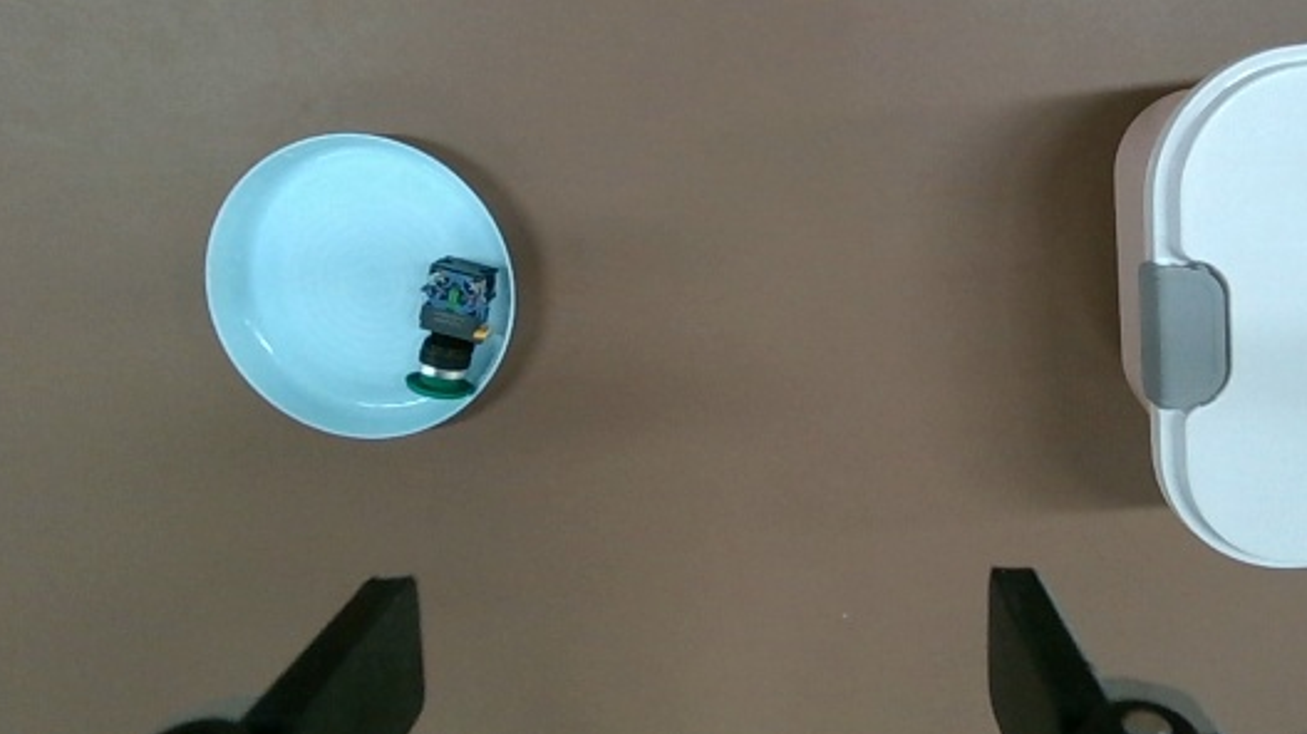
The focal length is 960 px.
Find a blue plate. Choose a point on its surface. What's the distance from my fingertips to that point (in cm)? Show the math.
Where the fingertips would meet: at (711, 590), depth ~ 16.4 cm
Blue plate: at (318, 281), depth ~ 58.2 cm
Forward = object depth - fingertip depth = 58.2 - 16.4 = 41.8 cm
Right of the fingertips ~ -26.5 cm
Down from the fingertips ~ -2.9 cm
Straight-line distance = sqrt(forward**2 + right**2 + down**2) = sqrt(41.8**2 + (-26.5)**2 + (-2.9)**2) = 49.6 cm
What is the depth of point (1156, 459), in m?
0.435
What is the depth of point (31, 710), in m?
0.644
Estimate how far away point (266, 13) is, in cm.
55.8
